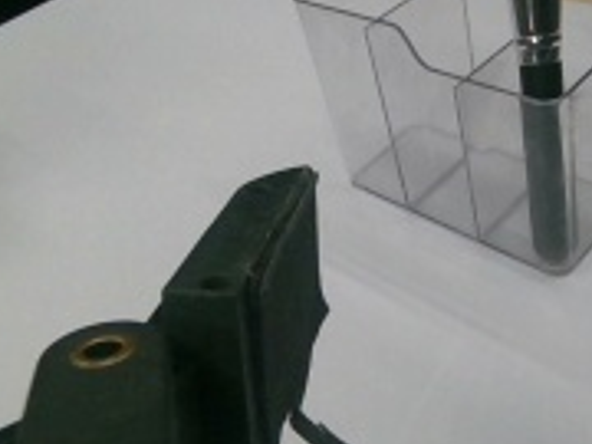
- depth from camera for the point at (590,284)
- Maybe 10.6 inches.
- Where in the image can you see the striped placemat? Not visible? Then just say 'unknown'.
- unknown
